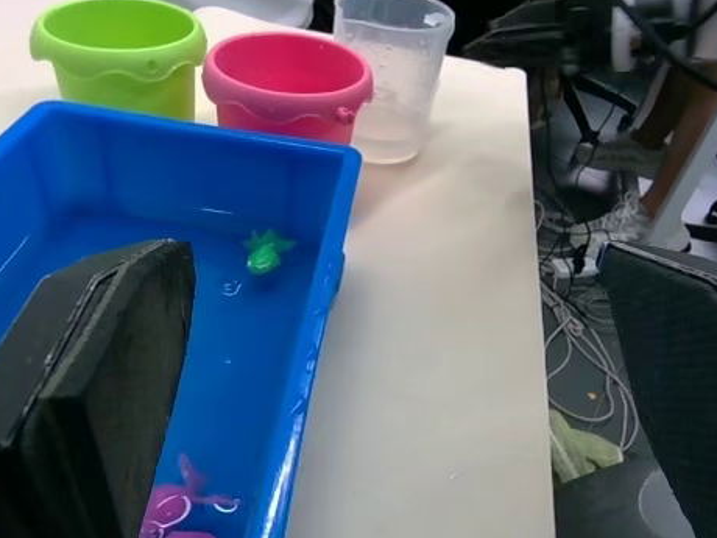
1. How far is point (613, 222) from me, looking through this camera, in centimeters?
Somewhere near 138.7 cm.
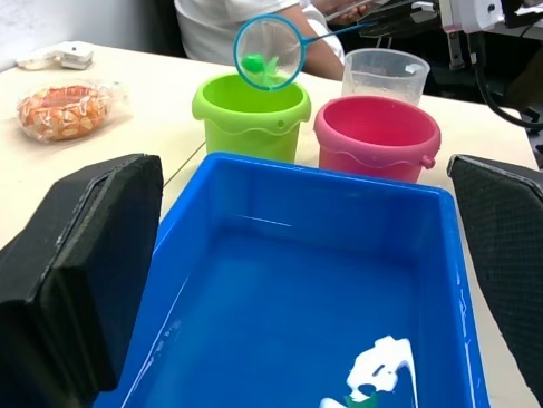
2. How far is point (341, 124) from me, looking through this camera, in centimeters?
Somewhere near 38.4 cm.
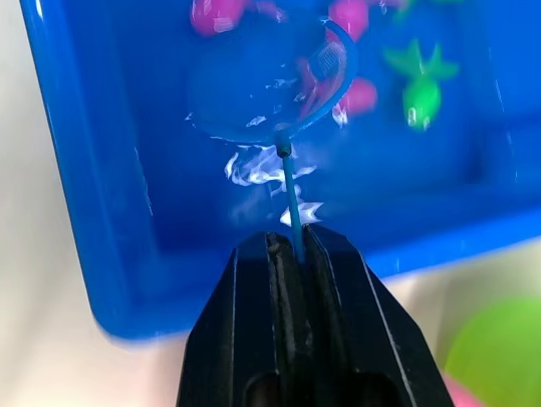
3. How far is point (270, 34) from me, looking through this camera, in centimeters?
Somewhere near 17.1 cm.
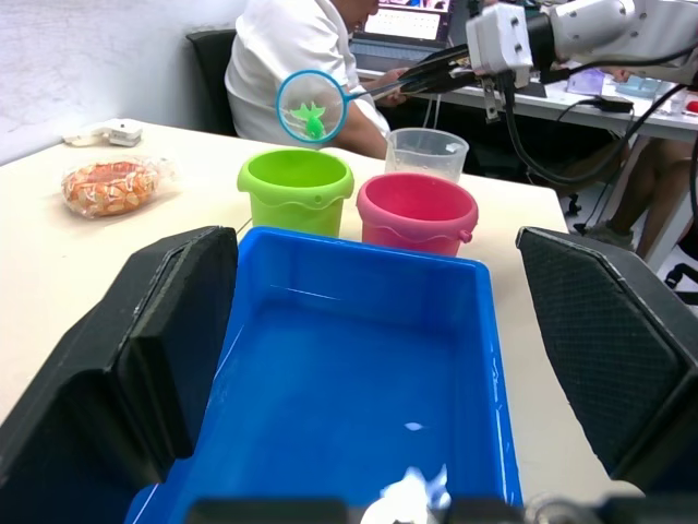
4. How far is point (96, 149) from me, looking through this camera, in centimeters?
Somewhere near 65.9 cm.
